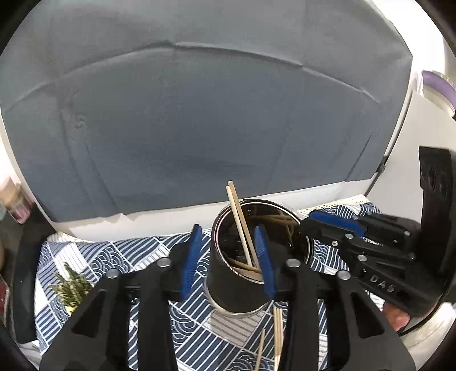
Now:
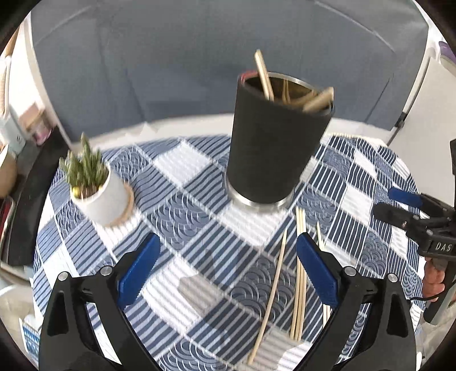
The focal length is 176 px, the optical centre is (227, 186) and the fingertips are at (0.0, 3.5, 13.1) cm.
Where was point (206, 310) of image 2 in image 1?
out of view
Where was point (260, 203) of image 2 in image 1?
[238, 312]
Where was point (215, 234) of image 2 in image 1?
[201, 338]
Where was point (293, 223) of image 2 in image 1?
[270, 322]
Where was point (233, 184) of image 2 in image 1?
[213, 297]
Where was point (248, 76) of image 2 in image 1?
[224, 213]
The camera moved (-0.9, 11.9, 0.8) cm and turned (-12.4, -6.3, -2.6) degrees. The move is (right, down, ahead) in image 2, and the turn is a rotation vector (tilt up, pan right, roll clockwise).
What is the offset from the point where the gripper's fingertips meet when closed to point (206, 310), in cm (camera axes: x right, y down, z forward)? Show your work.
Same point in image 1: out of view, so can't triangulate
Estimated depth ≈ 16.8 cm
Right of the camera ≈ -2.5 cm
Down from the camera ≈ 14.7 cm
From the fingertips = (right, down, depth) - fingertips = (-2.5, 14.7, 16.8) - (0.0, 3.5, 13.1) = (-2.5, 11.2, 3.7) cm
Would closing now pinch that exact spot? no
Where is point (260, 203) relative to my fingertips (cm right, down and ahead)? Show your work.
Same point in image 1: (238, 312)
Lens distortion: too large to triangulate
Estimated depth ≈ 24.3 cm
Right of the camera = (x - centre x) * depth / focal length = (260 - 227) * 24.3 / 176 = 4.6 cm
Down from the camera = (y - centre y) * depth / focal length = (203 - 186) * 24.3 / 176 = 2.3 cm
From the fingertips = (right, down, depth) - fingertips = (4.6, 2.3, 24.3) - (0.0, 3.5, 13.1) = (4.6, -1.2, 11.2) cm
Would closing now pinch that exact spot? no
